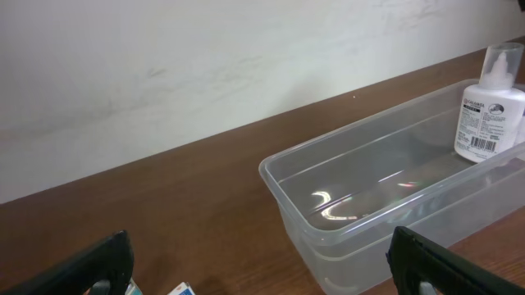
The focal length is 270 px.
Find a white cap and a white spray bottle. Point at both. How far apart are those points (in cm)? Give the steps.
White cap: at (504, 53), depth ≈ 29.2 cm
White spray bottle: at (493, 102), depth ≈ 30.7 cm
Offset in the image plane ≈ 5.1 cm
Depth offset = 30.7 - 29.2 = 1.5 cm
Straight-line distance = √(offset in the image plane² + depth offset²) = √(5.1² + 1.5²) = 5.3 cm
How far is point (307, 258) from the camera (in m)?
0.265
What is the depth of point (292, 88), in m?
0.636
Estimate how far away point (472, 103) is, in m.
0.330
